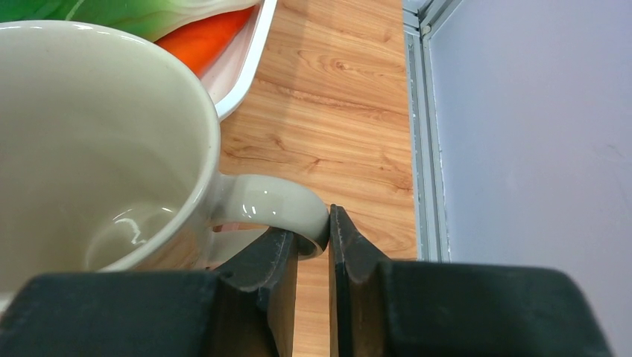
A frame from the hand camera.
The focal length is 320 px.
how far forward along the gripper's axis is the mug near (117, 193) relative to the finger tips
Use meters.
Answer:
0.013 m
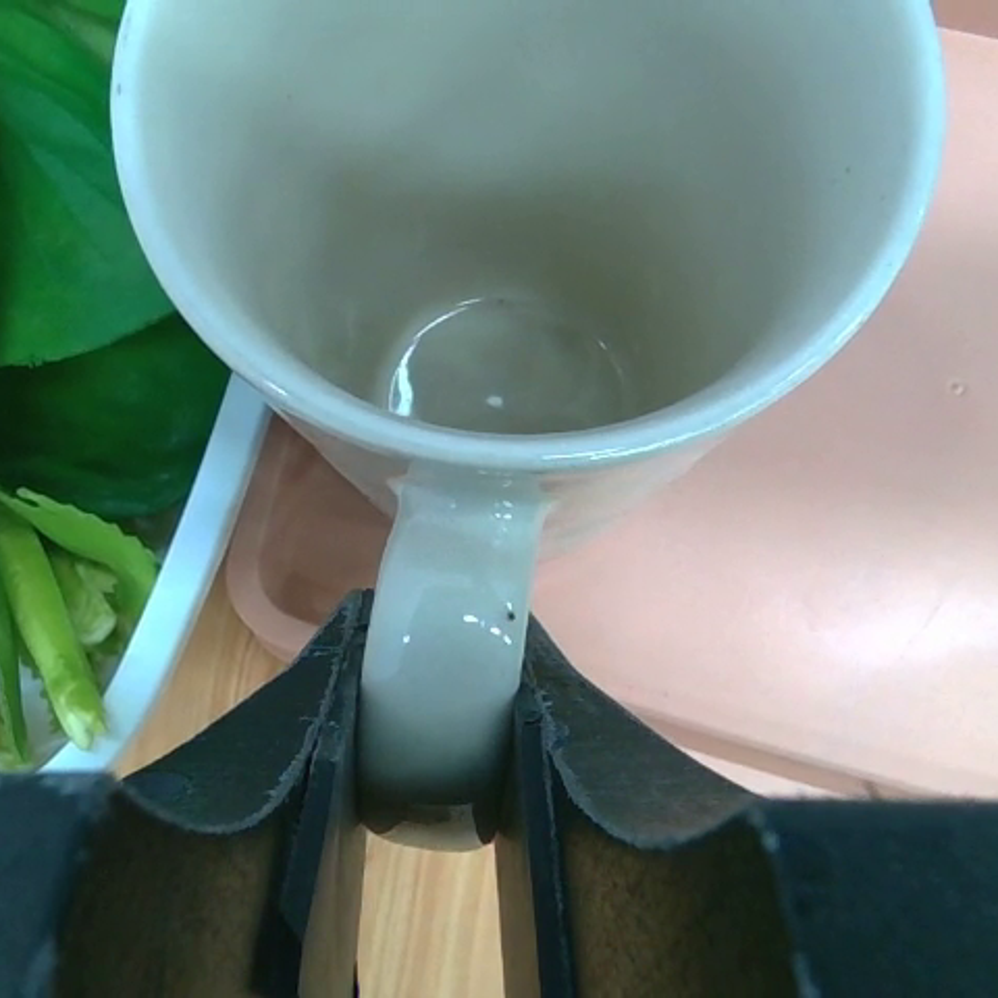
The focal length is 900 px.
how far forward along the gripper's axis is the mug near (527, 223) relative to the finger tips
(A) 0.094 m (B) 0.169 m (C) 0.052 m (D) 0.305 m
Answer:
(A)
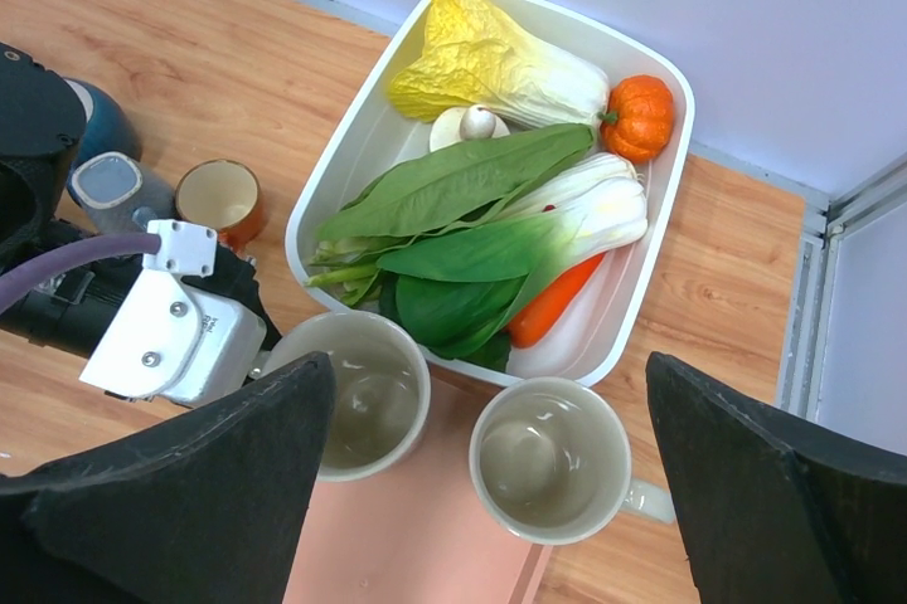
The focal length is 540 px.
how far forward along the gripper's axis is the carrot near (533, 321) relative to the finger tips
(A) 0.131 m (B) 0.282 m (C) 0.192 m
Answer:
(C)
